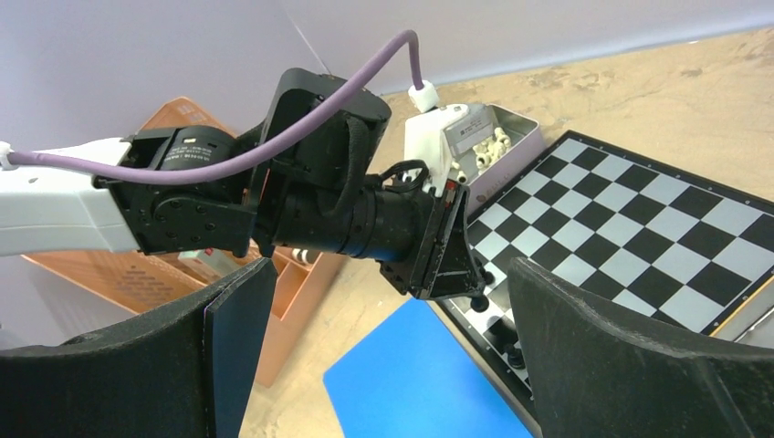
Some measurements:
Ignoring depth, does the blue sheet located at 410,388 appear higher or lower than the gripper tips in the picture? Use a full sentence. The blue sheet located at 410,388 is lower in the picture.
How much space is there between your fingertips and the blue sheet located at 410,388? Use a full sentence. The distance from the fingertips to the blue sheet located at 410,388 is 31.2 cm.
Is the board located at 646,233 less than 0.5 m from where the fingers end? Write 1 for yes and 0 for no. 1
